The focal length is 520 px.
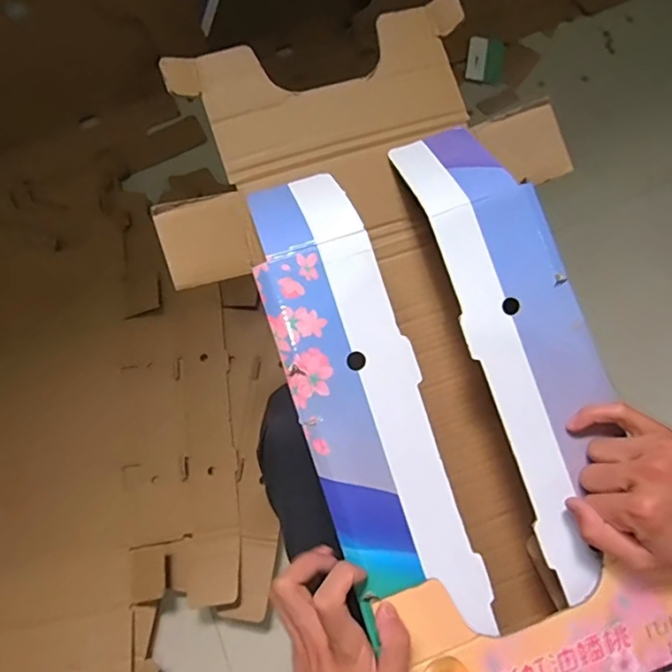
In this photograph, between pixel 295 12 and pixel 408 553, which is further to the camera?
pixel 295 12

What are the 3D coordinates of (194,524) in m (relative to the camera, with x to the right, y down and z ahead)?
(-0.231, 0.310, 0.874)

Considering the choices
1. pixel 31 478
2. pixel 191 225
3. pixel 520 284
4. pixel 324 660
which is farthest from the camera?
pixel 31 478

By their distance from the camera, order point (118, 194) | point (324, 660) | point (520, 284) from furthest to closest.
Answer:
point (118, 194)
point (520, 284)
point (324, 660)

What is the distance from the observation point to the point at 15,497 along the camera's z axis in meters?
0.92

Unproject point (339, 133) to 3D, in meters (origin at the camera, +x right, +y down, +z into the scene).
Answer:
(0.004, -0.196, 0.493)

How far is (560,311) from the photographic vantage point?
41.5 cm

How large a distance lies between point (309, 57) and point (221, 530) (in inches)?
41.53

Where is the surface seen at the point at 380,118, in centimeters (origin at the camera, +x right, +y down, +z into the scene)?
(4.5, -21.5, 50.1)

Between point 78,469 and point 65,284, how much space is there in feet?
1.16

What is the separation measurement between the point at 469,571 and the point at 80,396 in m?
0.81

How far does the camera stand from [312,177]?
472 millimetres

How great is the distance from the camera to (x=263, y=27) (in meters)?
1.16

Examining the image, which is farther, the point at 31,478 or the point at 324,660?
the point at 31,478

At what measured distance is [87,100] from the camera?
1143 millimetres

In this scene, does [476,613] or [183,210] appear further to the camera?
[183,210]

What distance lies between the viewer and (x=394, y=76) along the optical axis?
19.97 inches

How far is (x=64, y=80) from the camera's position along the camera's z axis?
3.610 feet

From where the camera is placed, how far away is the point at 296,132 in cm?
48.7

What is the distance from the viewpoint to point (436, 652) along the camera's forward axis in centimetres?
38.5

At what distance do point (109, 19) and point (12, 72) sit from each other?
0.23 meters

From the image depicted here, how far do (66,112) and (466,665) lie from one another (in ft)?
4.16

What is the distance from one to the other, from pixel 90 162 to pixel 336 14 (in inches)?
25.24
